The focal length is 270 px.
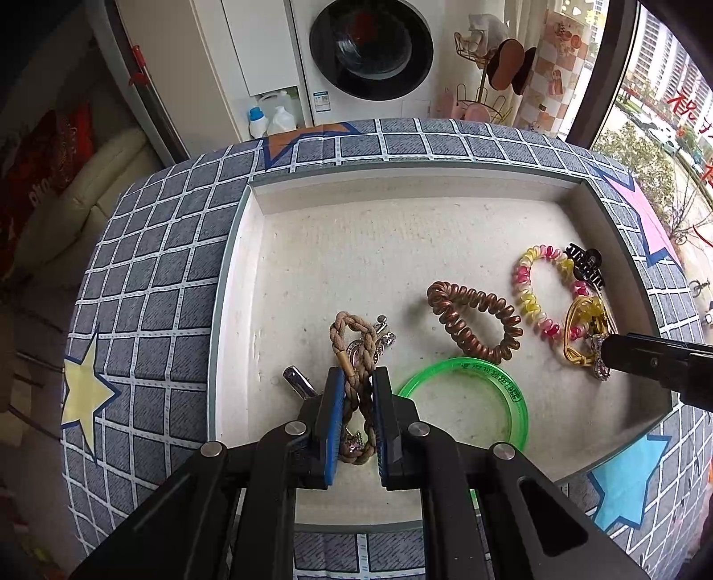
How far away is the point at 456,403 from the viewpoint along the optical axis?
0.137 m

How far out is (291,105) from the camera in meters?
1.000

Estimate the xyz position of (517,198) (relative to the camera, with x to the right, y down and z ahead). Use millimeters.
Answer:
(137, -92, 198)

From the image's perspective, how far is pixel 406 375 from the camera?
0.479 feet

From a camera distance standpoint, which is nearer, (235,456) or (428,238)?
(235,456)

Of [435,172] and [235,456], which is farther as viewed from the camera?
[435,172]

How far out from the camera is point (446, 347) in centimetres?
15.1

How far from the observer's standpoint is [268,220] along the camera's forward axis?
0.201 meters

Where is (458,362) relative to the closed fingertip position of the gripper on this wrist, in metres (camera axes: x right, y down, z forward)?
(0.051, -0.005, 0.003)

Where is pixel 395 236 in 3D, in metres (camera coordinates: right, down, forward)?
(0.025, -0.048, 0.186)

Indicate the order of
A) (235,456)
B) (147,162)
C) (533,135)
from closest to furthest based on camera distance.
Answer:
(235,456) < (533,135) < (147,162)

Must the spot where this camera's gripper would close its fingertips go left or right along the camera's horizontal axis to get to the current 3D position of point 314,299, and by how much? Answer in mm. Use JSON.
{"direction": "left", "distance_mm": 28}

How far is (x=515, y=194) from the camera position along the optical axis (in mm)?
194

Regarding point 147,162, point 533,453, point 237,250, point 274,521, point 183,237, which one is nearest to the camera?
point 274,521

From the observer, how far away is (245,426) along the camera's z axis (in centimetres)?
13.8

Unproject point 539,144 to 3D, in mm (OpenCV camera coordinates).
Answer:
(219, -196, 239)

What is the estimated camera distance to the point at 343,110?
3.413ft

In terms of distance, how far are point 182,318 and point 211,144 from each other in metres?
0.984

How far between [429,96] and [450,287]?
4.249ft

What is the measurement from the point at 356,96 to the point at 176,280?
1.128 metres

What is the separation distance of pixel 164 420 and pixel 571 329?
0.919 ft

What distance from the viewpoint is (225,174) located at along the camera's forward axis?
23.9 cm

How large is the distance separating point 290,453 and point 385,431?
0.028m

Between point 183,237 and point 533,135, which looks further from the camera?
point 533,135

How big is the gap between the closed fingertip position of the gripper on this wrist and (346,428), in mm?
30

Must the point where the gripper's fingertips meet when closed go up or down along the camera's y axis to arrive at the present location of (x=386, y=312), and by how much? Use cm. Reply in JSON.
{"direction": "up", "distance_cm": 3.1}

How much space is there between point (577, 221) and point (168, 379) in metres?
0.361
